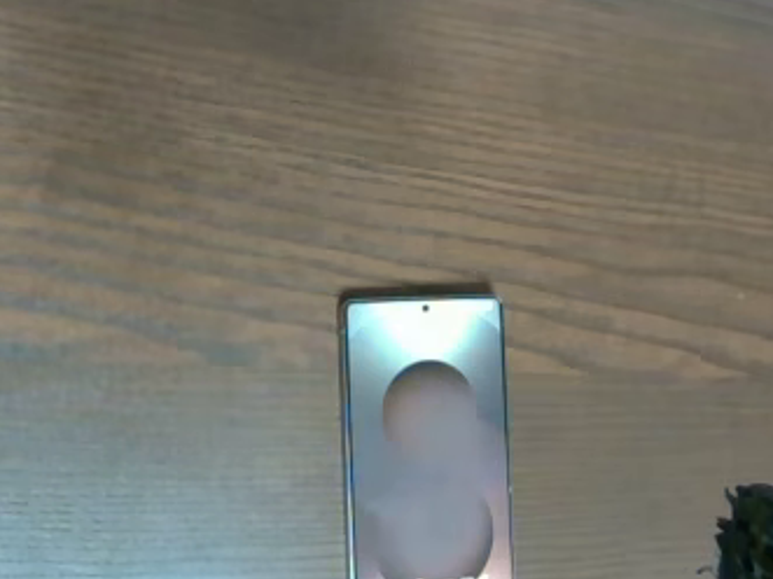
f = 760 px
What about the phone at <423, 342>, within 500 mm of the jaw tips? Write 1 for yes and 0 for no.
1
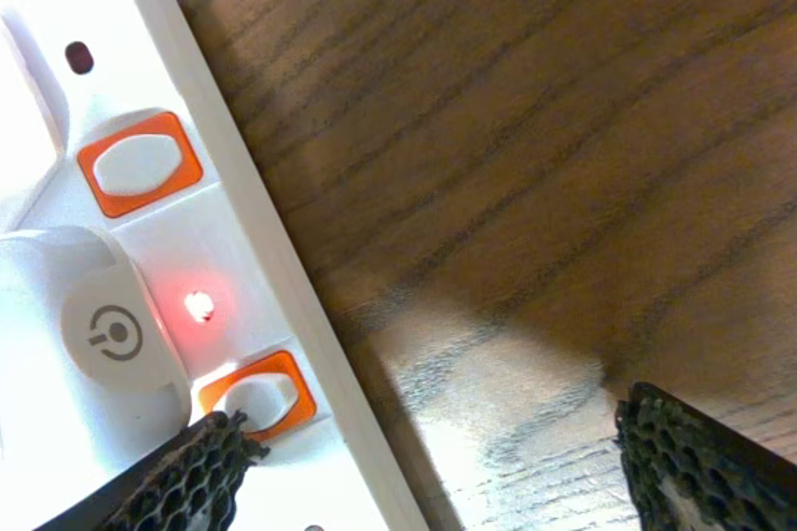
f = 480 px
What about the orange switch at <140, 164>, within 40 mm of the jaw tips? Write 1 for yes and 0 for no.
0
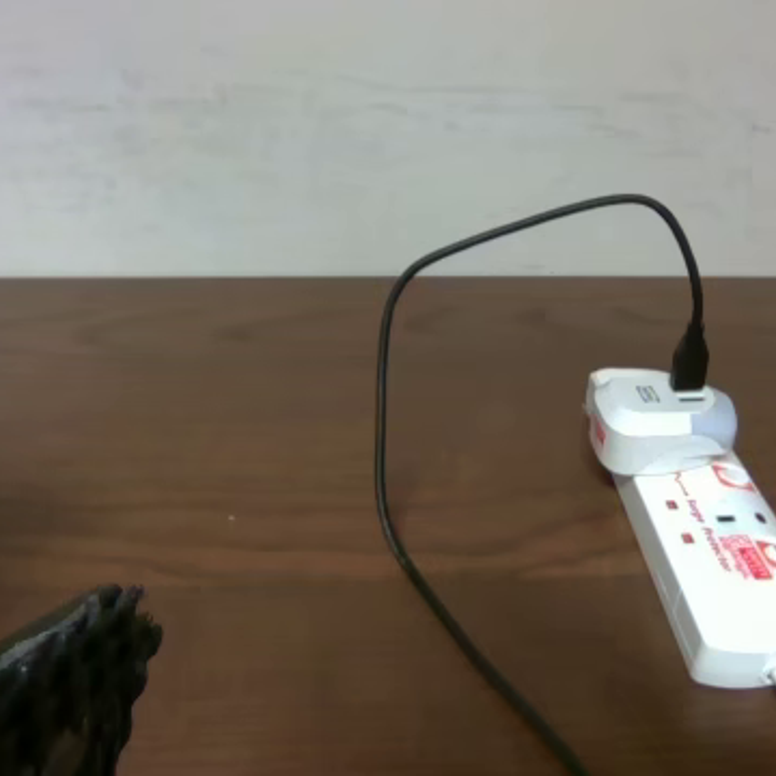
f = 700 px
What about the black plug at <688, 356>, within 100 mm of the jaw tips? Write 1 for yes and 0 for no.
0
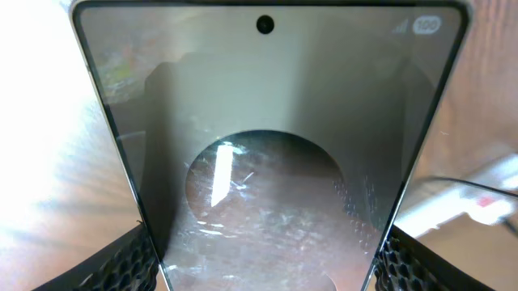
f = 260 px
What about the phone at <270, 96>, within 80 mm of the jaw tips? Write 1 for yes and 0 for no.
1
